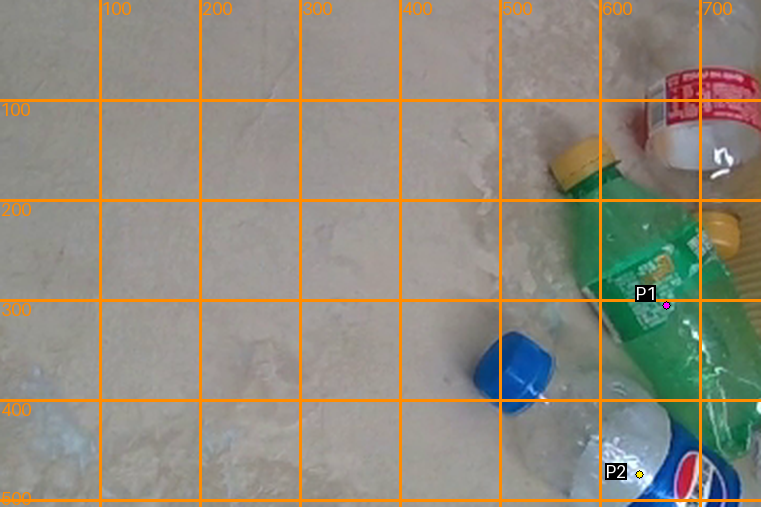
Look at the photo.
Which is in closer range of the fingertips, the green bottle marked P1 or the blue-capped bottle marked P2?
Pretty sure it's the blue-capped bottle.
